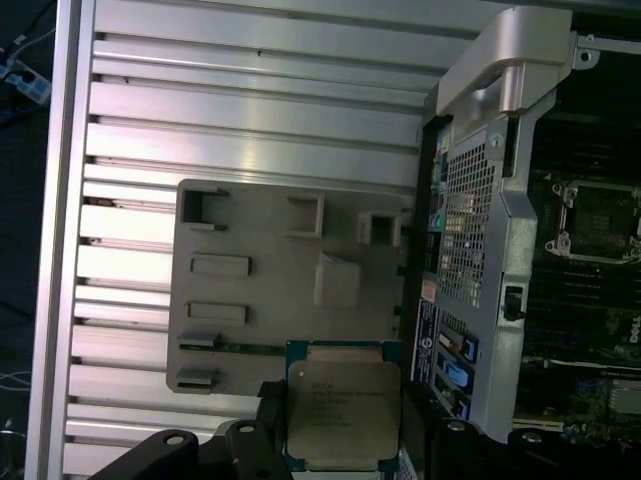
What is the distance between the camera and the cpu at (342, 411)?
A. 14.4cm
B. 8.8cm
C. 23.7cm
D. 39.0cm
A

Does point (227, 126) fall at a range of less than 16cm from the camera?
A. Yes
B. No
B

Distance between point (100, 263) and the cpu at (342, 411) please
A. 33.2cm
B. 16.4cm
A

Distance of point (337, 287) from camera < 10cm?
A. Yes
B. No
B

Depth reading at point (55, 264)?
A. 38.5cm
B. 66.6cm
A

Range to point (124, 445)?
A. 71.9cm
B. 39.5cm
B

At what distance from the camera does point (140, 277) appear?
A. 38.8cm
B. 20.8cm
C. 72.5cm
A

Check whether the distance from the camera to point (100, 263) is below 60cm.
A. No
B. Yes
B

